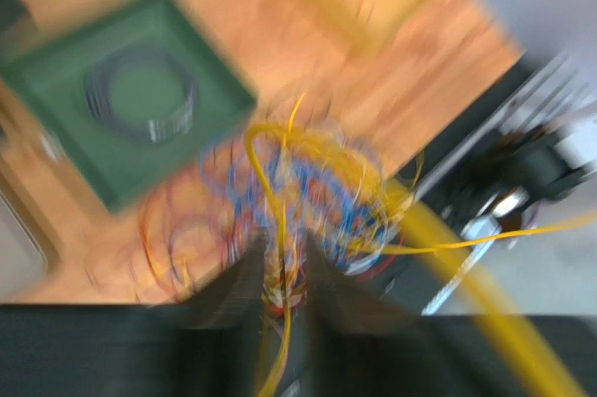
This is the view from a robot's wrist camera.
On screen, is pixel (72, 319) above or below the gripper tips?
Below.
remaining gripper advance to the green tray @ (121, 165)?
Approx. 211 millimetres.
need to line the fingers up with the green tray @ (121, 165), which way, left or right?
Left.
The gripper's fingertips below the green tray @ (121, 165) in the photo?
Yes.
